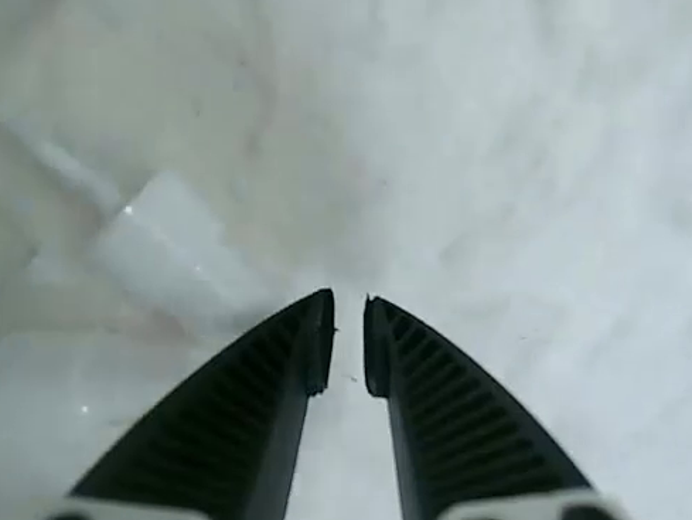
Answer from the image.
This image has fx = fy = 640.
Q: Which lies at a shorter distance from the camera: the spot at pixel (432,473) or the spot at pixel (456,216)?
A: The spot at pixel (432,473).
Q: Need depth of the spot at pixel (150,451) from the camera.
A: ~9.3 centimeters.
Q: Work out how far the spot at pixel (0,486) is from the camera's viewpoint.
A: ~17.2 centimeters.
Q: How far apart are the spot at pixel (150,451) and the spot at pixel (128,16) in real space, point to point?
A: ~8.7 centimeters.
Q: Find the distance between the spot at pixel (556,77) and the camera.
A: ~12.8 centimeters.
